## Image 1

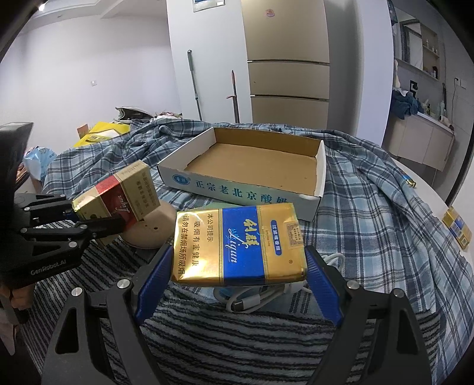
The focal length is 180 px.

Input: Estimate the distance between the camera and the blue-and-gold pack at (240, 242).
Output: ~4.4 inches
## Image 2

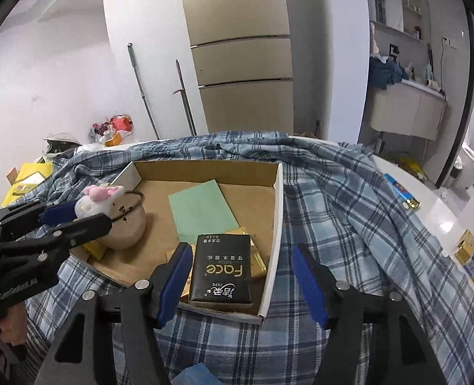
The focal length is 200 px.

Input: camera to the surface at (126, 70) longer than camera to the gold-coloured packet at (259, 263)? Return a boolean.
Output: true
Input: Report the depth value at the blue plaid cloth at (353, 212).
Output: ~7.6 inches
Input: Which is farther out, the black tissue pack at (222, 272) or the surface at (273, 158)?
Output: the surface at (273, 158)
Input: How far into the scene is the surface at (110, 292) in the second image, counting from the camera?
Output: ~6.6 inches
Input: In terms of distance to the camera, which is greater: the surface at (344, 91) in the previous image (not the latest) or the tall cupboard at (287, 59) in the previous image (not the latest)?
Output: the surface at (344, 91) in the previous image (not the latest)
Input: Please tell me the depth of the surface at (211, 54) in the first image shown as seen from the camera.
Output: ~51.8 inches
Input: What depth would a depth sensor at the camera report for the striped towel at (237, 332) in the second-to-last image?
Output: ~3.7 inches
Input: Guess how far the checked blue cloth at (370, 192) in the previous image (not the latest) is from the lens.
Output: ~9.2 inches
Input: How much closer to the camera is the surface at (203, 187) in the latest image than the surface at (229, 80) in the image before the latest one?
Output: 47.0 inches
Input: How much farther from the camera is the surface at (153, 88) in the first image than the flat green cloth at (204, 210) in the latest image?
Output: 90.8 inches
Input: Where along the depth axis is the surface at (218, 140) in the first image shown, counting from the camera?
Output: ~15.8 inches
